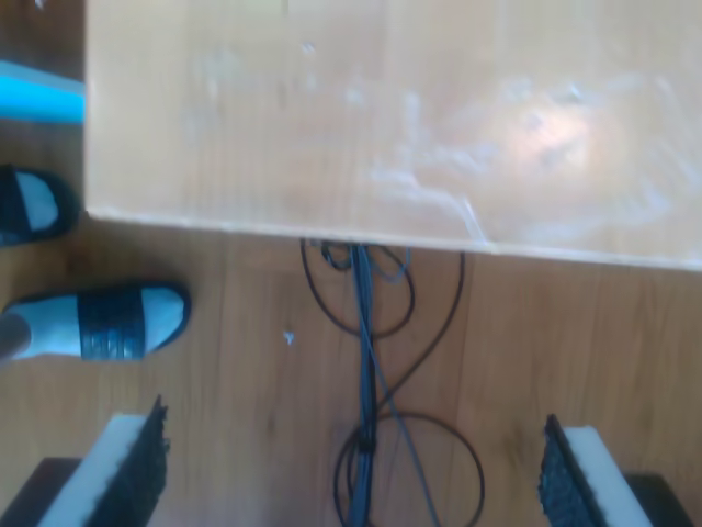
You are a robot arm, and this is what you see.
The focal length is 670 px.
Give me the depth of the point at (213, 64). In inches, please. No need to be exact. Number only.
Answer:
11
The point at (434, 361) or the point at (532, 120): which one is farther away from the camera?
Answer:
point at (434, 361)
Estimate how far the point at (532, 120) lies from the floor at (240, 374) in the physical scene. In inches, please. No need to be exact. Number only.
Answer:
10
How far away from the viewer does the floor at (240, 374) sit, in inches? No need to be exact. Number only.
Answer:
17
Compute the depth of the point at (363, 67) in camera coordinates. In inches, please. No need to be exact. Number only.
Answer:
11
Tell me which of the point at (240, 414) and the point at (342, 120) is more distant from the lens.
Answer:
point at (240, 414)
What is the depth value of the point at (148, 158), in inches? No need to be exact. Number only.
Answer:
12
